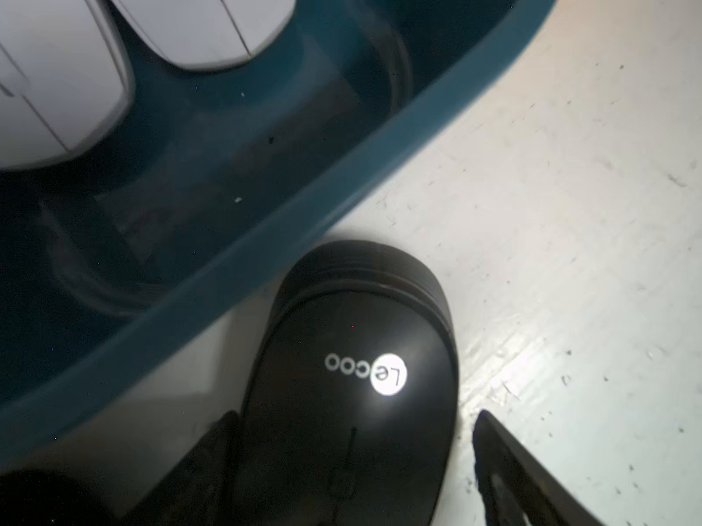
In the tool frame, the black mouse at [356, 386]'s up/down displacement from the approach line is 2.8 centimeters up.
